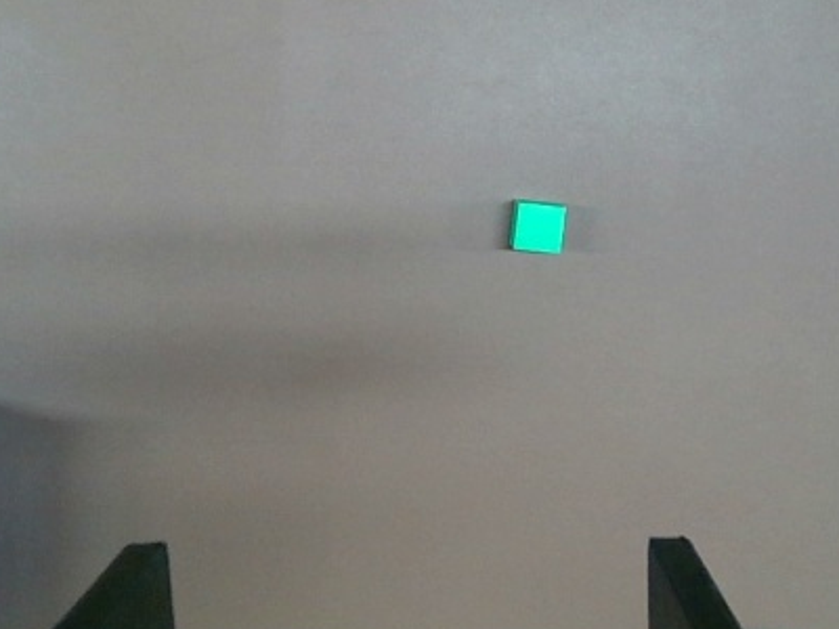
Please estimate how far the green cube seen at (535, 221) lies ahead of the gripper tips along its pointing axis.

Around 44 cm

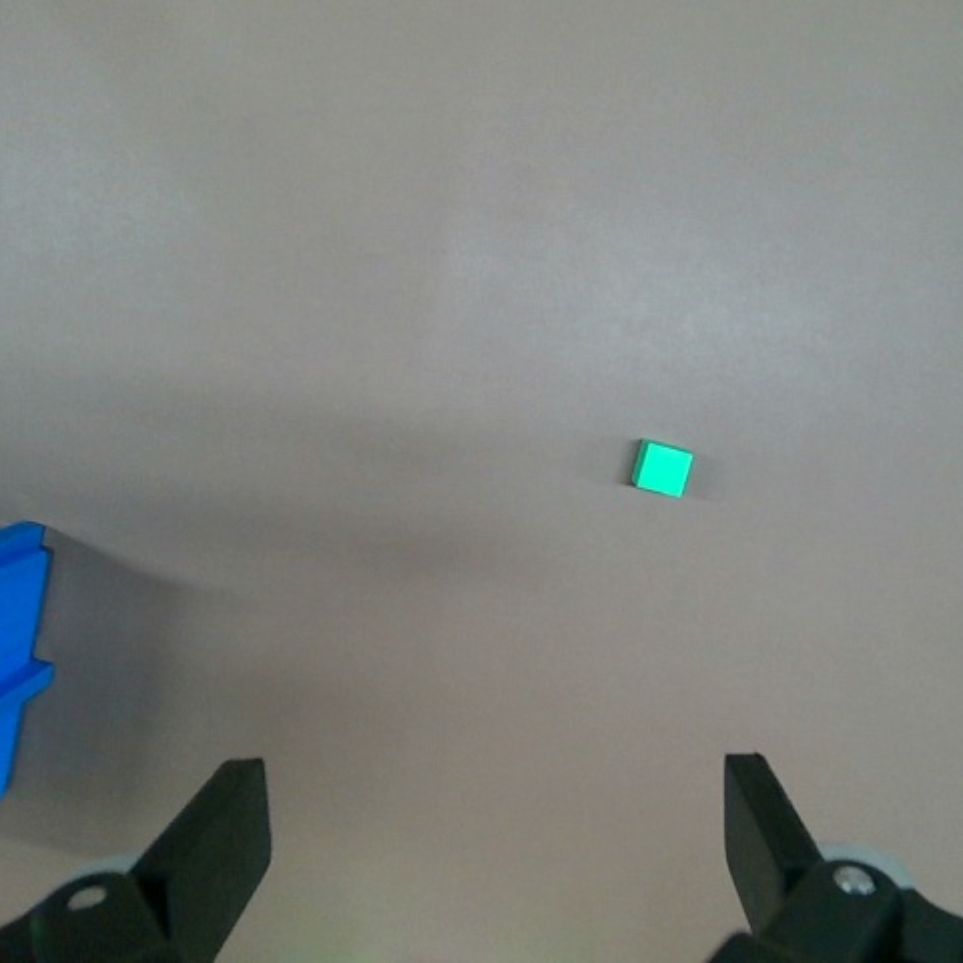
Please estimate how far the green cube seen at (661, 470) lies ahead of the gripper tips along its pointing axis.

Around 43 cm

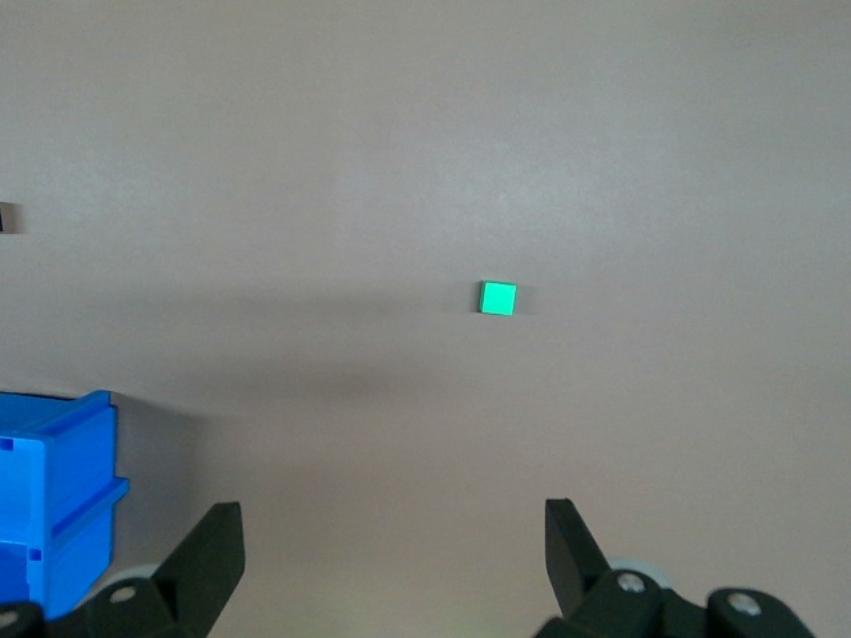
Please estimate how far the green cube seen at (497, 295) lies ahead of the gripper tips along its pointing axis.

Around 43 cm

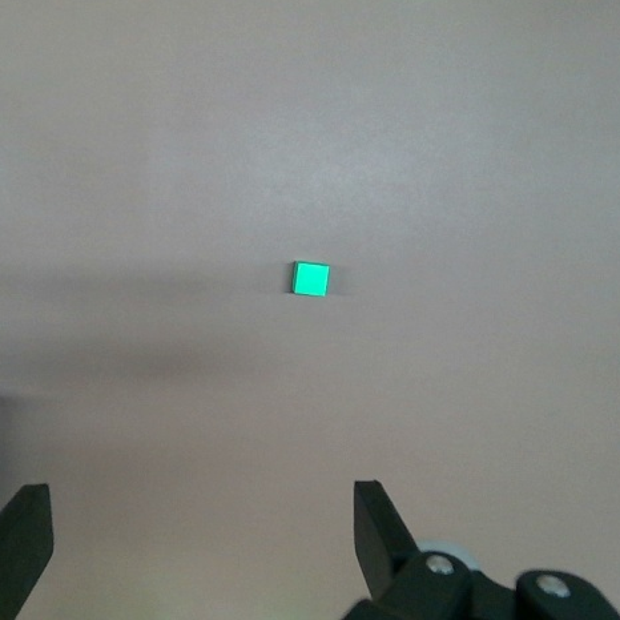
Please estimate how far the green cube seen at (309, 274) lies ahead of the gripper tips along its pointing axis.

Around 43 cm

